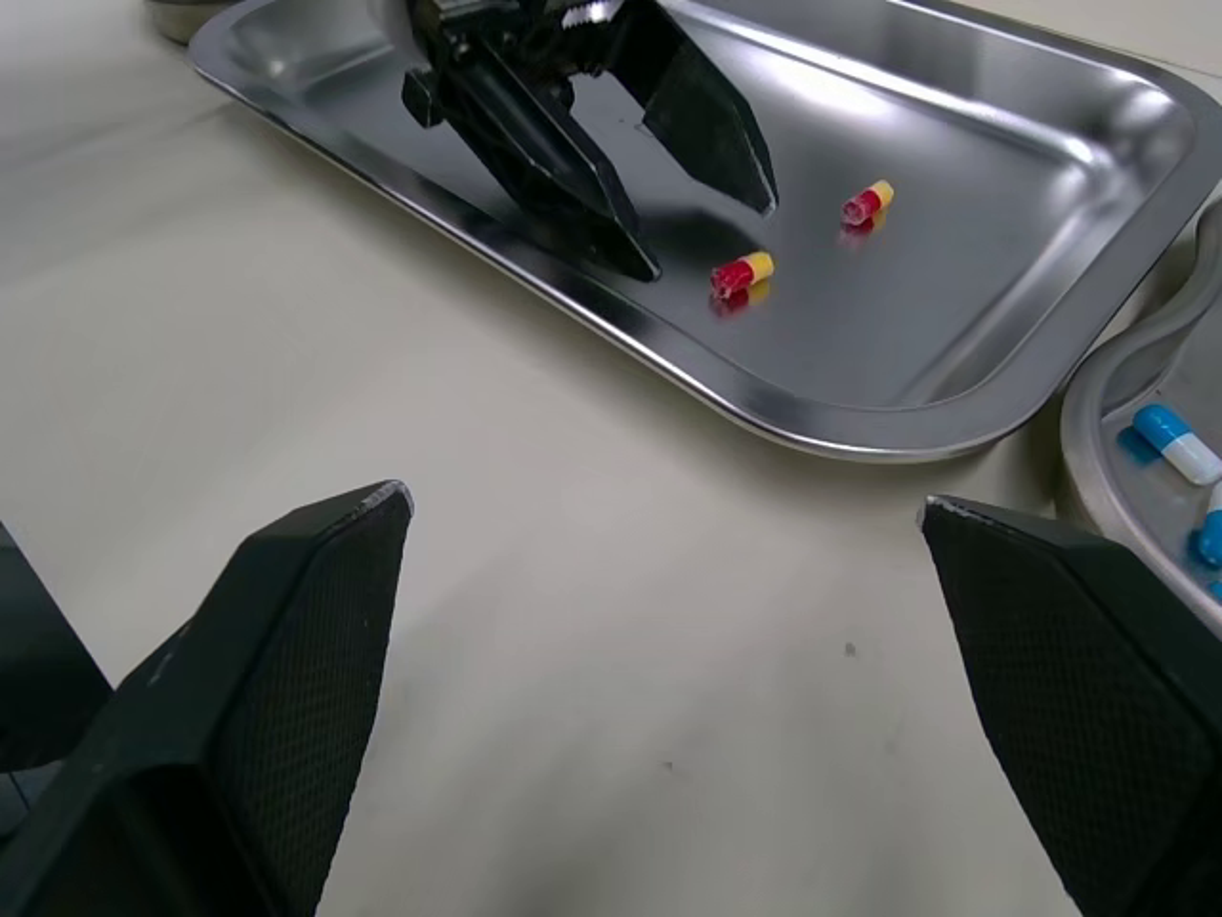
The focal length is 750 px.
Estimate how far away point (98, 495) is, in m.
0.17
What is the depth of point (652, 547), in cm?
15.9
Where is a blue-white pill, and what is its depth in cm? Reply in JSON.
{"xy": [1156, 421], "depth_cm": 16.6}
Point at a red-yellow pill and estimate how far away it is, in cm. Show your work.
Pixel: (739, 276)
Edge pixels: (712, 287), (771, 261)
Size in pixels = √((771 - 712)² + (287 - 261)²) = 64 px
Physical size ≈ 1.8 cm
Depth = focal length · physical size / size in pixels = 750 · 1.8 / 64 = 21.1 cm
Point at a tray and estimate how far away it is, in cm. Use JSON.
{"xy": [1051, 161], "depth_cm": 24.6}
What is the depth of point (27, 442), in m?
0.18
